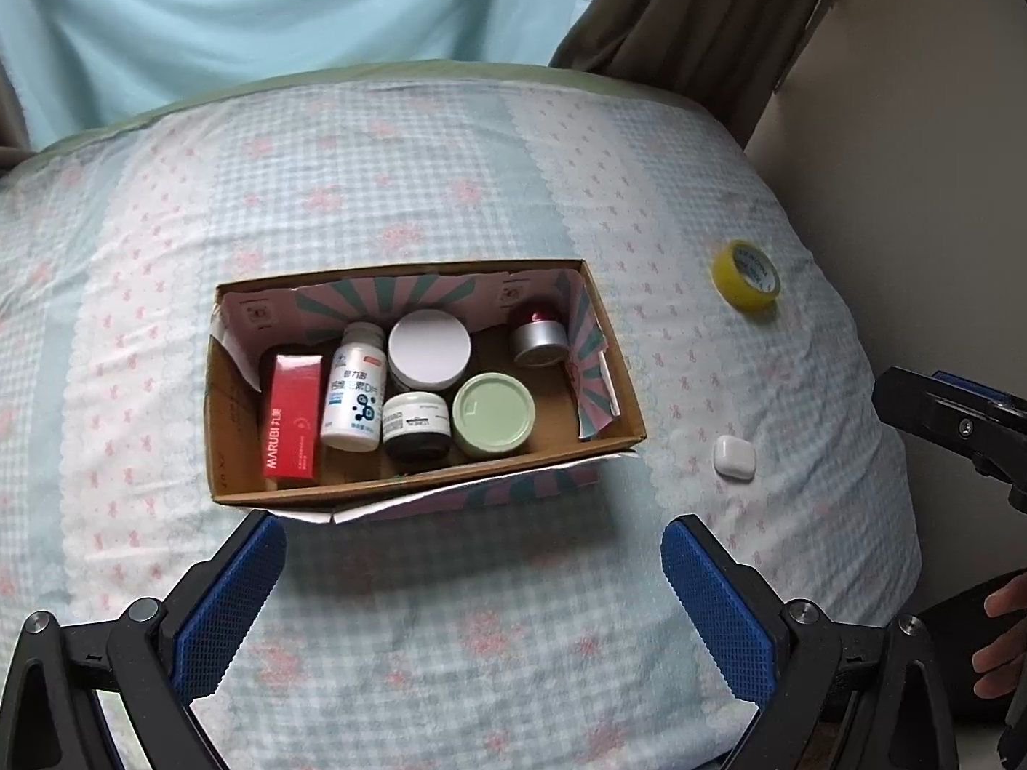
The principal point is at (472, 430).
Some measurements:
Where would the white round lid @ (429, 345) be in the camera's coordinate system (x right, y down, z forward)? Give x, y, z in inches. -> -1.5, -1.4, 14.4
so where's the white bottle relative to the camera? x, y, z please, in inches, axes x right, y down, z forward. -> -3.7, 0.8, 13.3
